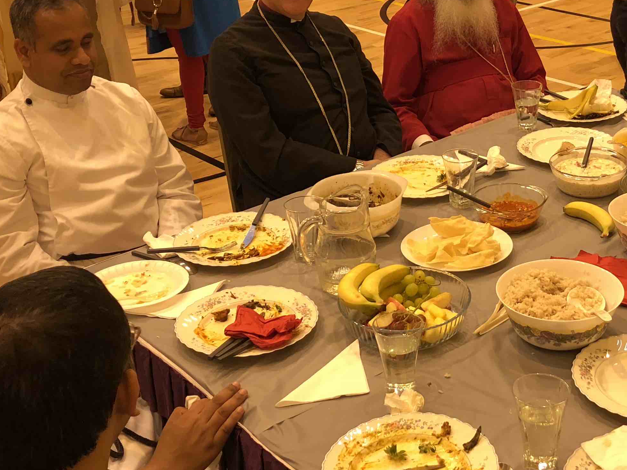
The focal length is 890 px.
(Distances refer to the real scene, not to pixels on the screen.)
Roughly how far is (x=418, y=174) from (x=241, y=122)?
2.53 feet

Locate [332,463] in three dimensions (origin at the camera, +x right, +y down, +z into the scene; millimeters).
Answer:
(37, 413, 1639)

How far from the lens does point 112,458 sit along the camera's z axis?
7.23ft

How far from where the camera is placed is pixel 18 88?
2.82m

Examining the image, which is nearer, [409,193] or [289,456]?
[289,456]

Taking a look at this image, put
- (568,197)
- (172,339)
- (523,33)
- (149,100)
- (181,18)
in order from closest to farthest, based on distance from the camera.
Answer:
(172,339), (568,197), (523,33), (181,18), (149,100)

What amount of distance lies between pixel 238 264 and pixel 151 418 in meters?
0.43

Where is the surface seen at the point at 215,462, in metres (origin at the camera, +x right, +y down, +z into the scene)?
(-0.21, 0.49, 2.01)

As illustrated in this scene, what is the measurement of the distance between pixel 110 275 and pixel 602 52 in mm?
5164

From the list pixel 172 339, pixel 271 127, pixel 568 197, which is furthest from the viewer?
pixel 271 127

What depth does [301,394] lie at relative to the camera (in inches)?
73.0

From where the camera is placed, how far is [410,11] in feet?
12.1

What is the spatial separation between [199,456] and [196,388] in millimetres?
185

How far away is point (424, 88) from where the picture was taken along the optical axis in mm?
3837

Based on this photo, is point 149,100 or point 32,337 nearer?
point 32,337

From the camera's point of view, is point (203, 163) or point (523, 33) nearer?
point (523, 33)

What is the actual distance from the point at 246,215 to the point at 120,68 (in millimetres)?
3506

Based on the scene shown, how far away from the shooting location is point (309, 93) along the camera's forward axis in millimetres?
3364

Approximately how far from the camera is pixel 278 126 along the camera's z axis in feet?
11.1

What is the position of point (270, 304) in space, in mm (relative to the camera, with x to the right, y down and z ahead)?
(-99, 163, 2159)

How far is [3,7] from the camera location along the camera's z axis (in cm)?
503

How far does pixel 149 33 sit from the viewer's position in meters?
5.71

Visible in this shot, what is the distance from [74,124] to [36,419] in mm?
1706
